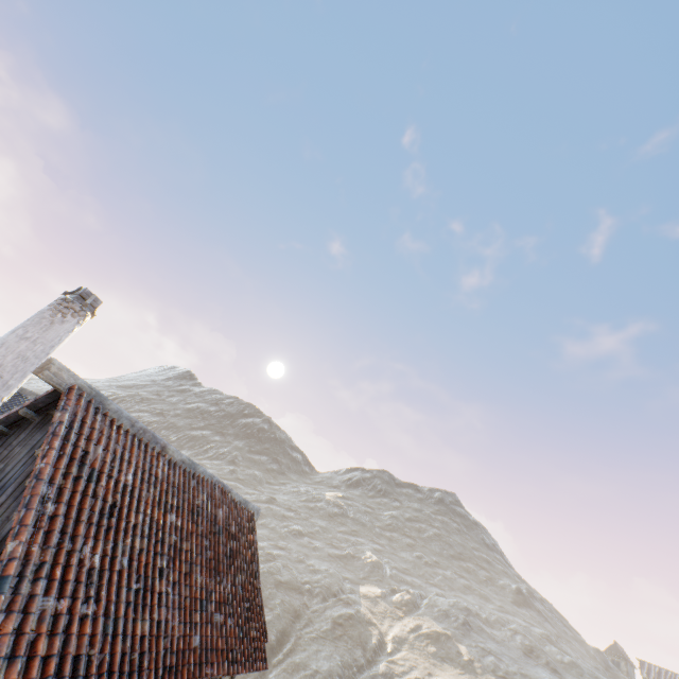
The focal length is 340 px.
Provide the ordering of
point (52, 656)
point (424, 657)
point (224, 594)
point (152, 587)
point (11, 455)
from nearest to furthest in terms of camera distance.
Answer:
point (52, 656) → point (11, 455) → point (152, 587) → point (224, 594) → point (424, 657)

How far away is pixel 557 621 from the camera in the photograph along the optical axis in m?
75.2

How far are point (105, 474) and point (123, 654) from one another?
2485 mm

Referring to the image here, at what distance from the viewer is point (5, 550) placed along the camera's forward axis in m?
3.95

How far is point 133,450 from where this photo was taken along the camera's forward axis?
650cm

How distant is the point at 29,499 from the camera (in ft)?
14.3

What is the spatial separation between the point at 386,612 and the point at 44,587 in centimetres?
5069

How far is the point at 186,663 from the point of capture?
5809mm

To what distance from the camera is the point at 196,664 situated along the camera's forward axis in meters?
6.06

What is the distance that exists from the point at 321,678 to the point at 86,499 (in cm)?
3403

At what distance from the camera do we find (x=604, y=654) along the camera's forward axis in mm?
78312

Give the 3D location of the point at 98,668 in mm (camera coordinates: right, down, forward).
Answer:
(-3080, 4203, 4332)

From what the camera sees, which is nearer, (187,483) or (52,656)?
(52,656)

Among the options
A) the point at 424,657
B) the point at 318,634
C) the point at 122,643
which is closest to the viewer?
the point at 122,643

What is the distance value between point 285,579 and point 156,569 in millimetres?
42311

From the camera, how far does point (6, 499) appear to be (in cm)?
473

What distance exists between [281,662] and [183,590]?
103 ft

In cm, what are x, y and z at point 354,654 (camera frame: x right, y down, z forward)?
(147, 2997, 3234)

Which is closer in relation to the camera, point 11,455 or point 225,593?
point 11,455

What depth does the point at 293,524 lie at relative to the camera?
61.0 metres

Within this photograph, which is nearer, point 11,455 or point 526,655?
point 11,455

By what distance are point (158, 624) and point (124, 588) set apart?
3.35 ft

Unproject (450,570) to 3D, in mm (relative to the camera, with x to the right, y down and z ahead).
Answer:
(22512, 46856, 68938)
